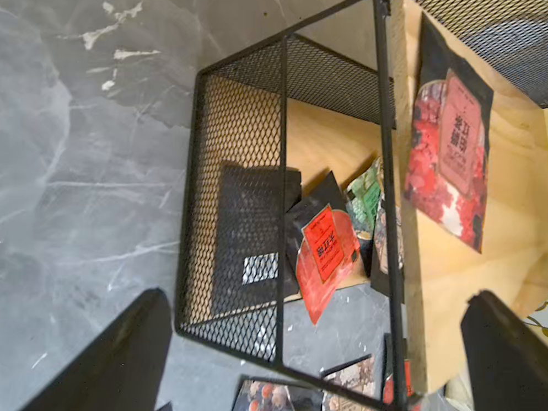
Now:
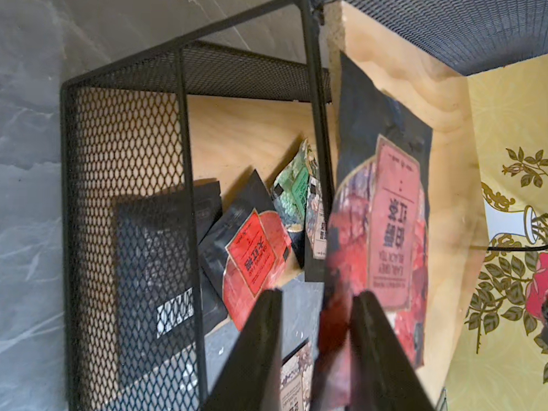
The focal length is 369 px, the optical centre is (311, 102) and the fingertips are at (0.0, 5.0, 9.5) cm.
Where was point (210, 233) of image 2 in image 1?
[290, 212]
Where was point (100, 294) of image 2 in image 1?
[205, 234]
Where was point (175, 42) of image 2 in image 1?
[281, 34]
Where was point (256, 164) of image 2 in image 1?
[332, 167]
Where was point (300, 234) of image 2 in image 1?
[368, 243]
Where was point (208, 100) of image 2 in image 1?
[299, 104]
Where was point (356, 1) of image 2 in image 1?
out of view
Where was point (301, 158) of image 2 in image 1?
[373, 173]
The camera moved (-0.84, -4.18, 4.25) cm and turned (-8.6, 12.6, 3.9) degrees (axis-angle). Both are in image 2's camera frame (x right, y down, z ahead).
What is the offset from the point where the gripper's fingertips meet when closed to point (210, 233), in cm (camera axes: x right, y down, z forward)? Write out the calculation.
In image 1: (290, 212)
Lens distortion: small
Corrected for the turn = (290, 212) rotated by (8.6, -12.6, -3.9) degrees = (214, 160)
Shift in y = 160 − 233 = -73 px
Pixels from centre = 160 − 102 = 58 px
Depth = (focal length × move down − pixels from centre × move ahead) / shift = (369 × (-4.18) − 58 × 4.25) / (-73) = (-1542.42 − 246.5) / (-73) = -1788.92 / (-73) = 24.5 cm
Right of the camera ≈ -6.7 cm
Down from the camera ≈ 8.1 cm
Offset = (right, down, depth) − fingertips = (-6.7, 8.1, 24.5) − (0.0, 5.0, 9.5) = (-6.7, 3.1, 15.0) cm
Would closing now pinch that exact spot? no
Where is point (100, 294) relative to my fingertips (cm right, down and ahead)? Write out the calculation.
In image 1: (205, 234)
Lens distortion: small
Corrected for the turn = (205, 234) rotated by (8.6, -12.6, -3.9) degrees = (125, 193)
Shift in y = 193 − 294 = -101 px
Pixels from centre = 193 − 102 = 91 px
Depth = (focal length × move down − pixels from centre × move ahead) / shift = (369 × (-4.18) − 91 × 4.25) / (-101) = (-1542.42 − 386.75) / (-101) = -1929.17 / (-101) = 19.1 cm
Right of the camera ≈ -11.0 cm
Down from the camera ≈ 9.4 cm
Offset = (right, down, depth) − fingertips = (-11.0, 9.4, 19.1) − (0.0, 5.0, 9.5) = (-11.0, 4.4, 9.6) cm
Would closing now pinch that exact spot? no
